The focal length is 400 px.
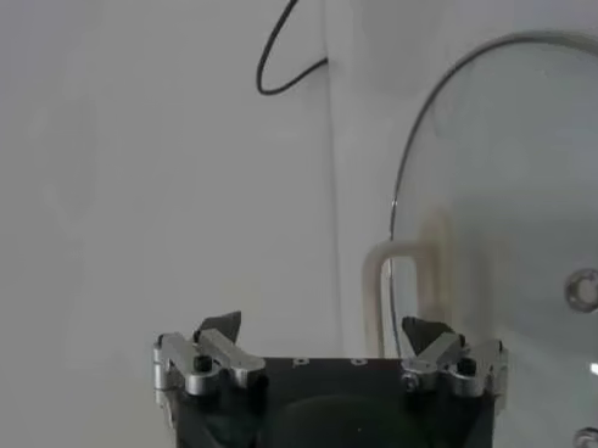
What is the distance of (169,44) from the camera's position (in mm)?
580

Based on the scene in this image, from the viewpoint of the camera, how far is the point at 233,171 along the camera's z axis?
1.903 ft

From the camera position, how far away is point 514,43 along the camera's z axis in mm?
206

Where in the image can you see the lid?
(545, 230)

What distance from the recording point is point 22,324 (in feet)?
1.79

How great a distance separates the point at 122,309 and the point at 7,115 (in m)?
0.31

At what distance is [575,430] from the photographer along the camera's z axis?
0.558 feet

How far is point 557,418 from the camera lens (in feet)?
0.58

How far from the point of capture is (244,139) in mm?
583

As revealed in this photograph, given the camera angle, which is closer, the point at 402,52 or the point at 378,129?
the point at 402,52

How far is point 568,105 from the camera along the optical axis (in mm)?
175

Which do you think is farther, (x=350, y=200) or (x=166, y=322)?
(x=166, y=322)

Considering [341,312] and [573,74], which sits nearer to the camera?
[573,74]

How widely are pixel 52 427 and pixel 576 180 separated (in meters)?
0.66

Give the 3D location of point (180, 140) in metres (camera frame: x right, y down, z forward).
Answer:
(-0.170, -0.120, 0.578)

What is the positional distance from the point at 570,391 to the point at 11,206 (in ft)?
2.10

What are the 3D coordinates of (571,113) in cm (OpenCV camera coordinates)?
(11.9, -4.8, 17.3)

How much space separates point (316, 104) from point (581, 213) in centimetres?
46.8
